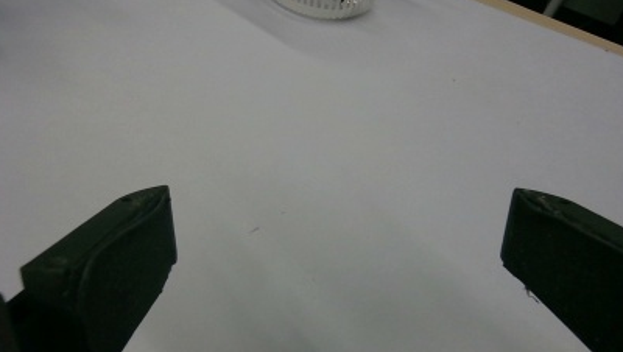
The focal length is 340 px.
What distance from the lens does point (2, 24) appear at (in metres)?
0.29

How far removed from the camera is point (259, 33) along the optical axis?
0.31 m

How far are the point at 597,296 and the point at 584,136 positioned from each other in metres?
0.24

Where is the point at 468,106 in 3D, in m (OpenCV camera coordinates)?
(0.124, -0.055, 0.268)

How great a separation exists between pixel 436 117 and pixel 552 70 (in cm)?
14.7

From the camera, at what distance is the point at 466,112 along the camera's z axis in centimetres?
26.3

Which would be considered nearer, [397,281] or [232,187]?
[397,281]

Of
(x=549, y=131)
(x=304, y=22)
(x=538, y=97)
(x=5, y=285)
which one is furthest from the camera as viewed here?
(x=304, y=22)

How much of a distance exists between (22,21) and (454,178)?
0.38 meters

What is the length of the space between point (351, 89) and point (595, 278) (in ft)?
0.73

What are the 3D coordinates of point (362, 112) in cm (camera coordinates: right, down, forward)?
(3.8, -4.7, 25.4)

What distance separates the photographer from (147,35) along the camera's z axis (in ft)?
0.98

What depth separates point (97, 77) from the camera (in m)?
0.26

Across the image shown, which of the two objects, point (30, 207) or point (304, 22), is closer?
point (30, 207)

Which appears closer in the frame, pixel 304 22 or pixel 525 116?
pixel 525 116

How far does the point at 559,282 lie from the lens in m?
0.08

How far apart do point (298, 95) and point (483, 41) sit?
0.684ft

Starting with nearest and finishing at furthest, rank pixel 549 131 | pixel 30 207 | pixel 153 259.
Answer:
pixel 153 259, pixel 30 207, pixel 549 131

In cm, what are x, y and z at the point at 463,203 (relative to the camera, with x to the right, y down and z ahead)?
(9.3, 1.7, 20.8)

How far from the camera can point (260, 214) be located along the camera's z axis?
0.631 feet

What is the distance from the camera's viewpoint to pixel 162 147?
218mm

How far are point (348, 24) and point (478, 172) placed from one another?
0.20 metres

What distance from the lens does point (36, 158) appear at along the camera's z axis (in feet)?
0.67
